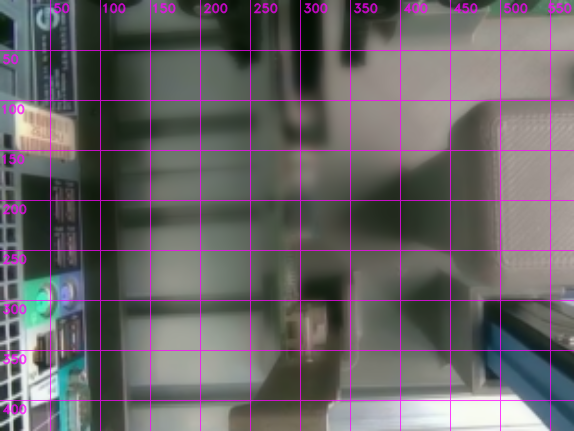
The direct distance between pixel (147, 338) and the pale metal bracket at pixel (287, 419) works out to 15 centimeters.
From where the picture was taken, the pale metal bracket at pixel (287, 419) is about 9 centimeters away.
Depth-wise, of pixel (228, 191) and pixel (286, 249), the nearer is pixel (286, 249).
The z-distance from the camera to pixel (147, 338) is 23 centimeters.
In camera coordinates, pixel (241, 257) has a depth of 22 centimeters.
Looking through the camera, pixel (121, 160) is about 23 centimeters away.
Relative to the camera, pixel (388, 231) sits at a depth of 21 centimeters.
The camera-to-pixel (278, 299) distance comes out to 14 centimeters.
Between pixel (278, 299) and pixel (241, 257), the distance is 9 centimeters.
